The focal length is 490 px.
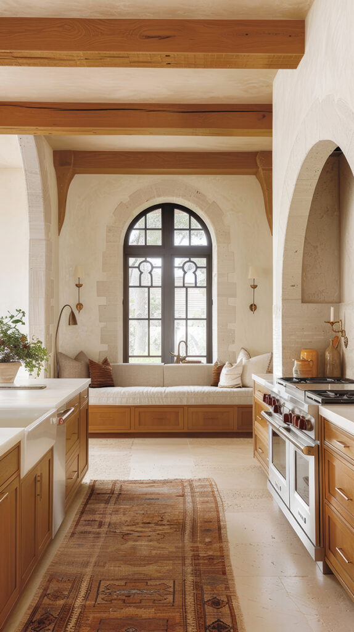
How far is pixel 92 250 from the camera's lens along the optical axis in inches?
259

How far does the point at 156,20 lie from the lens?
3158 mm

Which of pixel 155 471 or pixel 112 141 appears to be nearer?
pixel 155 471

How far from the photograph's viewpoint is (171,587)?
96.7 inches

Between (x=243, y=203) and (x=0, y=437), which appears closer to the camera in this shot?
(x=0, y=437)

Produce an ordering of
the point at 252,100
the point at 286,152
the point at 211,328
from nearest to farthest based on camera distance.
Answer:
the point at 286,152, the point at 252,100, the point at 211,328

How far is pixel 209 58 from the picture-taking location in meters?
3.30

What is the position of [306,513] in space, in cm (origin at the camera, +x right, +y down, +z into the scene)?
(70, 107, 268)

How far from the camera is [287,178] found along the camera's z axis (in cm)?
372

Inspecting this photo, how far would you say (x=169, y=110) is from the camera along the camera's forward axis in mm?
4617

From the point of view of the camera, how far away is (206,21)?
125 inches

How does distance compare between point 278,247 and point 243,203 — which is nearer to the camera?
point 278,247

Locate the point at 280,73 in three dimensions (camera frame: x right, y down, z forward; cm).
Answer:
(83, -194, 395)

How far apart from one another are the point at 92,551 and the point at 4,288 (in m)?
4.82

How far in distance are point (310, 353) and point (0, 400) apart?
226cm

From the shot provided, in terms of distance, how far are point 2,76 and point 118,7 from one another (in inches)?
59.5

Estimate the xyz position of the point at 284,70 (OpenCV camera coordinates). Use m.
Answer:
(0.83, -1.89, 3.80)

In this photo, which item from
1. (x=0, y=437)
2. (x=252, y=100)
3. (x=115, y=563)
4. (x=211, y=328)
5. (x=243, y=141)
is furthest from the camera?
(x=211, y=328)

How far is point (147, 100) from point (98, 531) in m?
3.64

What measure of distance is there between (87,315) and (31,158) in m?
2.08

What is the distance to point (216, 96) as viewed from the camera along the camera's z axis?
4.49 metres

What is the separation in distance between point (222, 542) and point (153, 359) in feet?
13.1

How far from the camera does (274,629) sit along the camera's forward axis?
6.93 ft
